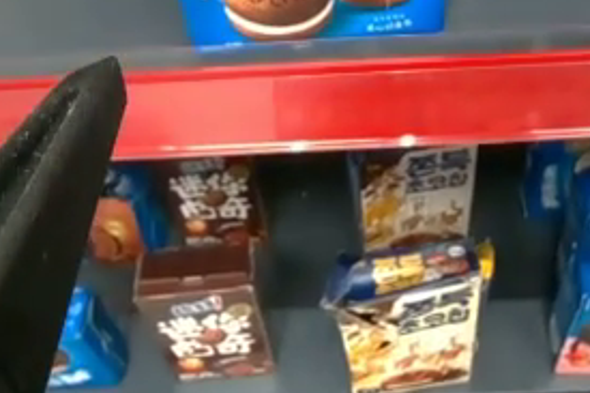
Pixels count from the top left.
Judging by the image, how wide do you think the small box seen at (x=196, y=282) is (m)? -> 0.094 m
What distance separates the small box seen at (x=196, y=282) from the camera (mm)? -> 576 mm
